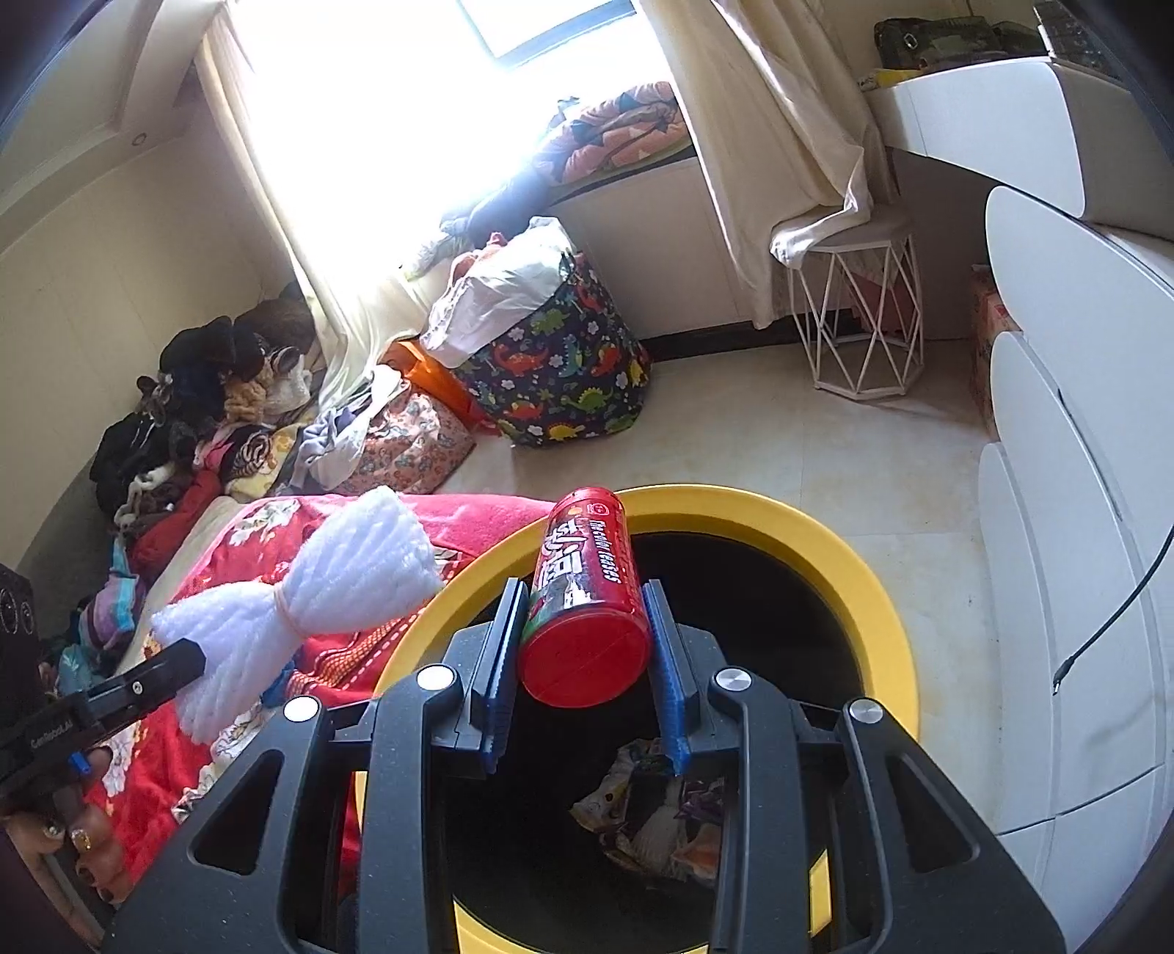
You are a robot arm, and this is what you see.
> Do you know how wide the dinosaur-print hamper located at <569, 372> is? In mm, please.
Close to 492 millimetres.
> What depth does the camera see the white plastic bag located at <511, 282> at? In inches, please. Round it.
About 41 inches from the camera.
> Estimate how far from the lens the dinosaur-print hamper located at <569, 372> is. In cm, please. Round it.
Estimated at 118 centimetres.
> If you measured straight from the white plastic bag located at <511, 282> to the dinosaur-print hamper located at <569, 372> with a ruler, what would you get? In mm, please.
About 285 millimetres, straight-line.
